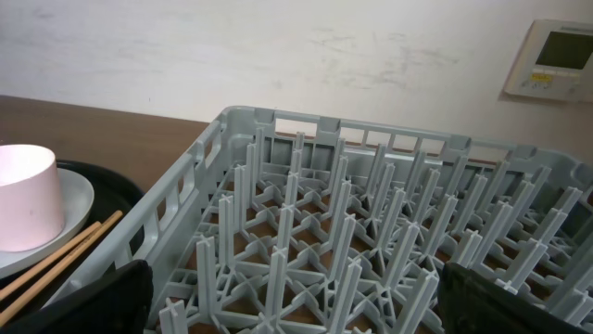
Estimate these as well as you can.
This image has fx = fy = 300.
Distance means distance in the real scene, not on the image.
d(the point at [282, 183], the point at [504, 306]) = 0.378m
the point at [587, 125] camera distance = 0.589m
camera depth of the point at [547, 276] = 0.329m
